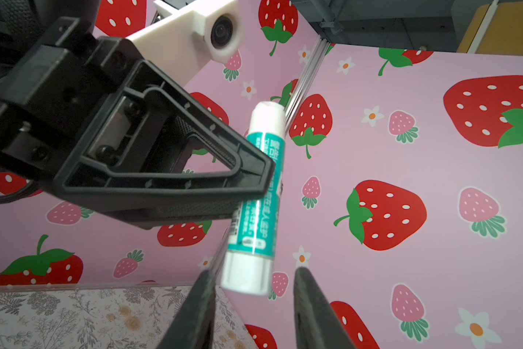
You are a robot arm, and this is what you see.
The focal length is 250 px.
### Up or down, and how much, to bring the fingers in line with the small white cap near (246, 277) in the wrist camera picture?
9 millimeters up

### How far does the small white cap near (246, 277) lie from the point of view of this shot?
88 millimeters

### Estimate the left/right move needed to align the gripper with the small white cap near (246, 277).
3 millimeters to the left

